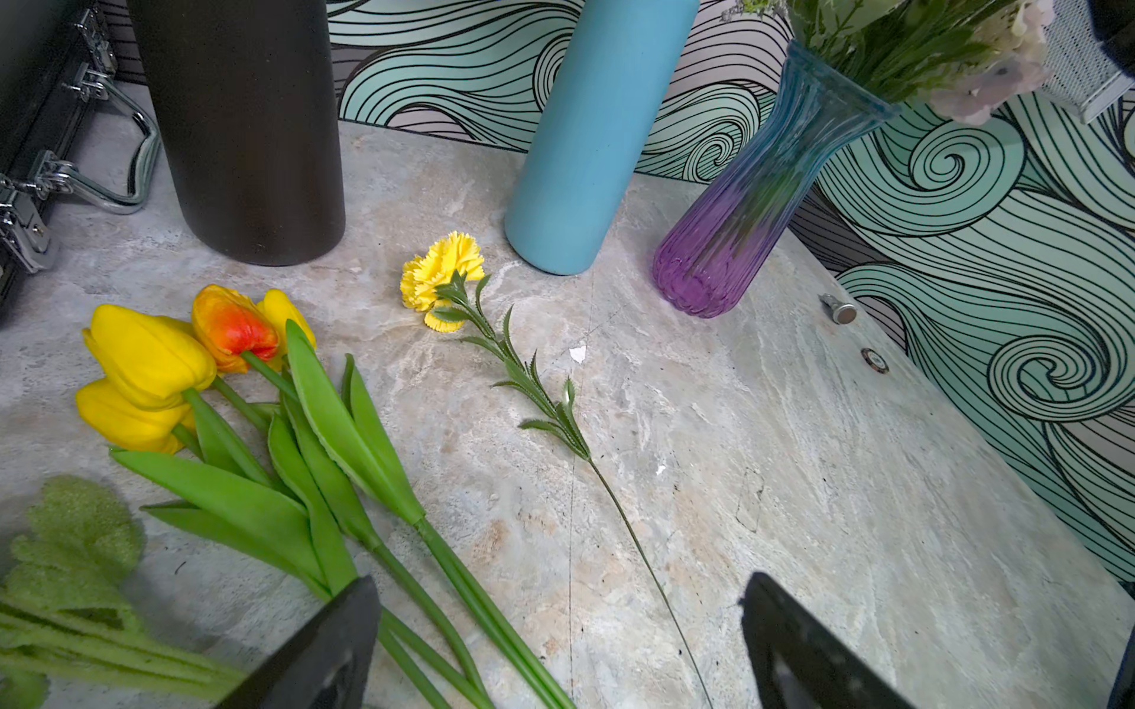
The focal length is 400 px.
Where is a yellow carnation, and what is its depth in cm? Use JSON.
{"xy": [442, 270], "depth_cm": 29.4}
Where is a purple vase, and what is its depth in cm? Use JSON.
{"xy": [723, 244], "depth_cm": 39.6}
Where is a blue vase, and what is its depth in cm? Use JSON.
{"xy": [590, 135], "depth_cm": 30.7}
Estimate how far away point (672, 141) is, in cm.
65.9
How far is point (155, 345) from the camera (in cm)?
17.3
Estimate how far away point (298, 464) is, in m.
0.201
